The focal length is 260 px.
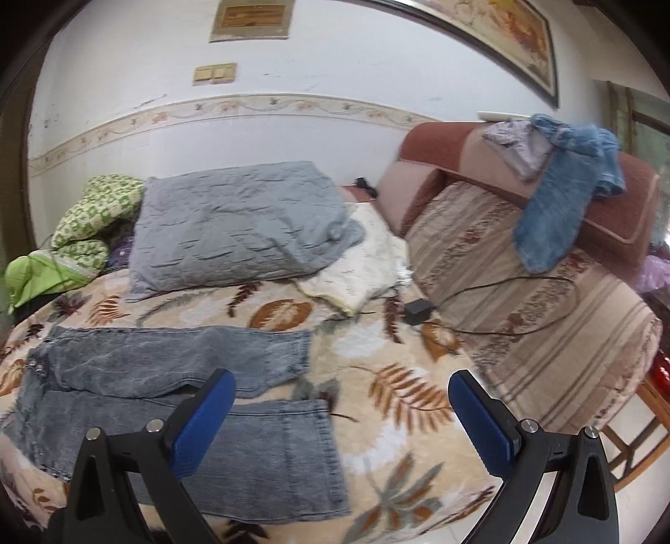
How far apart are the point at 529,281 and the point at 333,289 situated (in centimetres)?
42.7

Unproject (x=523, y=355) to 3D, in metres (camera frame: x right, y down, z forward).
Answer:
(0.333, 0.109, 0.369)

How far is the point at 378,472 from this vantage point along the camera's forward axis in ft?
0.887

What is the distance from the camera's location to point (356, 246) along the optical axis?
0.627 m

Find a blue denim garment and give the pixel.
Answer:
[556,201]

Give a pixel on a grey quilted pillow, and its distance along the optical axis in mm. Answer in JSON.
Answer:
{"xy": [235, 226], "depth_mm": 581}

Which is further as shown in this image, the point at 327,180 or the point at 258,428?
the point at 327,180

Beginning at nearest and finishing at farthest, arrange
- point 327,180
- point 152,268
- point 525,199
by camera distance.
point 525,199 → point 152,268 → point 327,180

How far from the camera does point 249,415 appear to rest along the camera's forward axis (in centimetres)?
30.7

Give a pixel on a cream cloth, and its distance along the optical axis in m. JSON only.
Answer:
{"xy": [359, 259], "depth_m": 0.609}

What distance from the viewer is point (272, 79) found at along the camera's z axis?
709 millimetres

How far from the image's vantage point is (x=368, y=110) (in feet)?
2.865

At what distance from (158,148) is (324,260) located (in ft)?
2.743

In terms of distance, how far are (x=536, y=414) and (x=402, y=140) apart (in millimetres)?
1121

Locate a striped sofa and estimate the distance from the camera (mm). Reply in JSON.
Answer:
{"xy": [523, 293], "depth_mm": 417}

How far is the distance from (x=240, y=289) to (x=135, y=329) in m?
0.280

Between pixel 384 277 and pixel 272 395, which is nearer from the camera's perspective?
pixel 272 395

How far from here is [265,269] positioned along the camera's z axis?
1.988 ft

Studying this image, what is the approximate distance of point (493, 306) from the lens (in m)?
0.463

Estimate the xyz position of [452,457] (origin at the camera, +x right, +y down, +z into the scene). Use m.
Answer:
(0.159, 0.229, 0.286)

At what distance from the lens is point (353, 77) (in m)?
0.778
